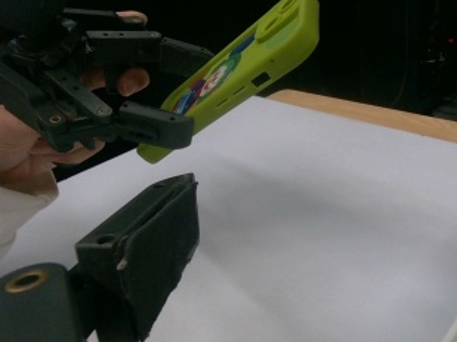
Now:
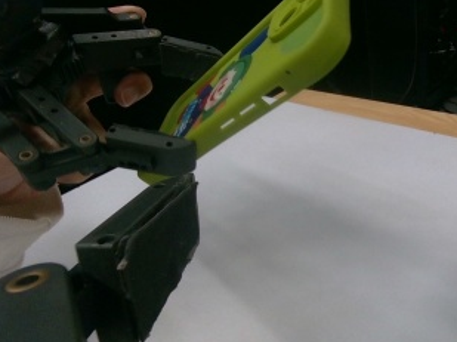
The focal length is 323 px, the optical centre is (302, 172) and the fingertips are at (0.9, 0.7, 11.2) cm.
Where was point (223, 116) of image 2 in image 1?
[217, 98]
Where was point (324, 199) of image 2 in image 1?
[315, 192]
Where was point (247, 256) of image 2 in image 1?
[243, 244]
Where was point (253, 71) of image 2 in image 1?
[242, 65]
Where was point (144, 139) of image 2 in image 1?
[151, 114]
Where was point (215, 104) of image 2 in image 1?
[209, 91]
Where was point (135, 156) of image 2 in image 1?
[143, 127]
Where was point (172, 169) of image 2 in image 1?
[173, 141]
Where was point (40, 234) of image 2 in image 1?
[36, 211]
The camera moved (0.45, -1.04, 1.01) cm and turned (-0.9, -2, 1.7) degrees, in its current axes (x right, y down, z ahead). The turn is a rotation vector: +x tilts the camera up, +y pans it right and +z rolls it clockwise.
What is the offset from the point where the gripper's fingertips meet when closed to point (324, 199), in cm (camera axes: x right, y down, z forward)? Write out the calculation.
Match in image 1: (315, 192)
Lens distortion: small, but there's too little parallax to triangulate reliably
Depth by eye ~ 36.7 cm
Right of the camera = (x - centre x) * depth / focal length = (324 - 302) * 36.7 / 323 = 2.5 cm
Down from the camera = (y - centre y) * depth / focal length = (199 - 172) * 36.7 / 323 = 3.1 cm
From the fingertips = (right, down, depth) - fingertips = (2.5, 3.1, 36.7) - (0.9, 0.7, 11.2) = (1.6, 2.4, 25.5) cm
Between the fingers? no
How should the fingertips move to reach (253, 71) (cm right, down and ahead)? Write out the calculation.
Match in image 1: (242, 65)
Lens distortion: small
Without the rotation = (242, 65) rotated by (0.9, 2, -1.7) degrees = (250, 62)
Disparity in y = 62 - 71 = -9 px, too small to triangulate
Depth by eye ~ 14.7 cm
Right of the camera = (x - centre x) * depth / focal length = (253 - 302) * 14.7 / 323 = -2.2 cm
Down from the camera = (y - centre y) * depth / focal length = (71 - 172) * 14.7 / 323 = -4.6 cm
From the fingertips = (right, down, depth) - fingertips = (-2.2, -4.6, 14.7) - (0.9, 0.7, 11.2) = (-3.1, -5.3, 3.5) cm
Between the fingers? no
